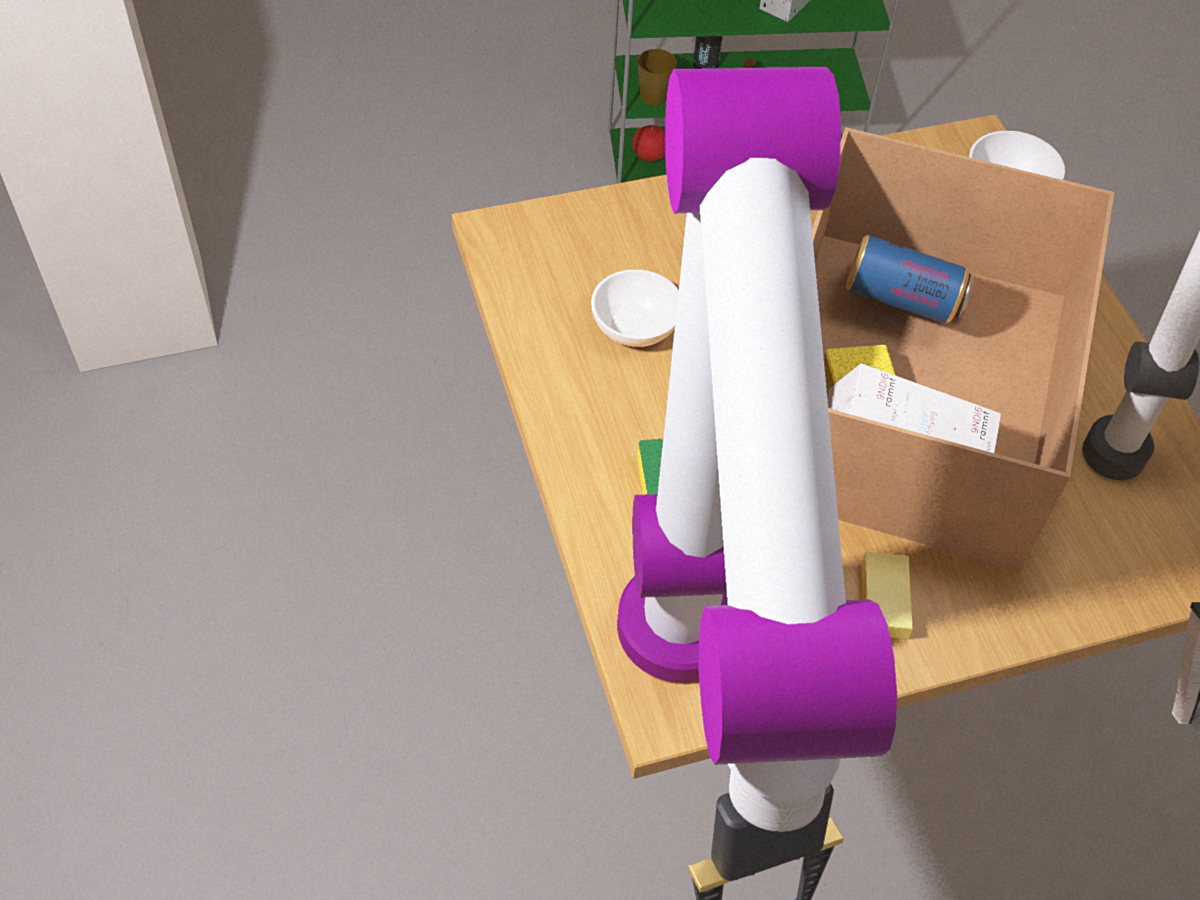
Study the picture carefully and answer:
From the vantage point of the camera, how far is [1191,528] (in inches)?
60.29

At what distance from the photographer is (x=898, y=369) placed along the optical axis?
1.639 meters

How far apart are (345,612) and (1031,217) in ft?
4.539

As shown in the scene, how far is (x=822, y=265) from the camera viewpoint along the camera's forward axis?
1.728 meters

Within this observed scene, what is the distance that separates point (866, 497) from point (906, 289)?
26.1 centimetres

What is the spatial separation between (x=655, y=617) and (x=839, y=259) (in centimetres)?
57.9

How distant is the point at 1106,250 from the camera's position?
3.087m

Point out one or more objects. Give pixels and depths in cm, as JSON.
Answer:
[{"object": "box", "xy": [889, 589], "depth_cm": 144.6}]

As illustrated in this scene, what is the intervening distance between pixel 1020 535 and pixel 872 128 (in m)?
2.019

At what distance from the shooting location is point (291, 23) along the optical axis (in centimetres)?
341.9

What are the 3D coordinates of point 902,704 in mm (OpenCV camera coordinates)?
(297, 250, 1423)

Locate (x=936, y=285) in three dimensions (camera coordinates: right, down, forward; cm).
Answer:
(36.8, -18.0, 158.6)

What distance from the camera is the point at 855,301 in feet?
5.566

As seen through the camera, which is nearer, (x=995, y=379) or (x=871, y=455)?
(x=871, y=455)

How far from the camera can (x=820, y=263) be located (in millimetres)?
1730

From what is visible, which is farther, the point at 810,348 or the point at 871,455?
the point at 871,455

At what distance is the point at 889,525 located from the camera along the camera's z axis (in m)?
1.500

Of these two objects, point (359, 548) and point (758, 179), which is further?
point (359, 548)
